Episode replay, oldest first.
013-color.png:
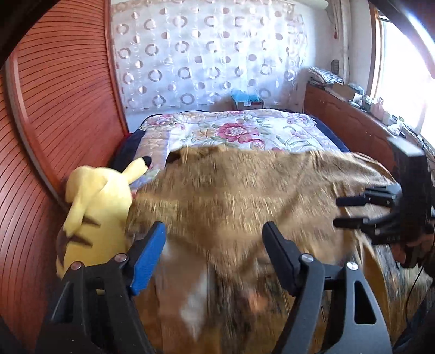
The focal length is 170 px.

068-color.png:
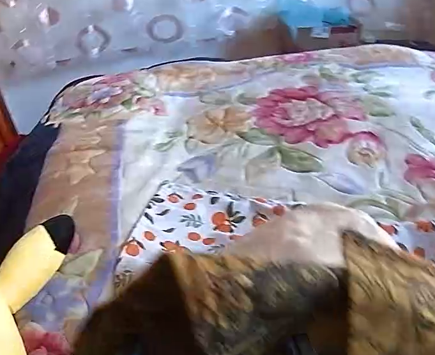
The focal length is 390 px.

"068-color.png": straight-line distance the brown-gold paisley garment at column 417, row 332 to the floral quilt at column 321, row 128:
0.687 meters
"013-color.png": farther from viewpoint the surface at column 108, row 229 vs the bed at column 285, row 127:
The bed at column 285, row 127
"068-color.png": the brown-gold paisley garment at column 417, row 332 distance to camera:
0.126 meters
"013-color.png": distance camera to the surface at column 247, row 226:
0.195 meters
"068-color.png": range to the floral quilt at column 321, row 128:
0.781 meters
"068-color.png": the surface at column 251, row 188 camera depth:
0.647 meters
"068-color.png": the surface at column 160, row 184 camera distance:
0.645 meters
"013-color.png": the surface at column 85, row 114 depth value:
0.492 meters
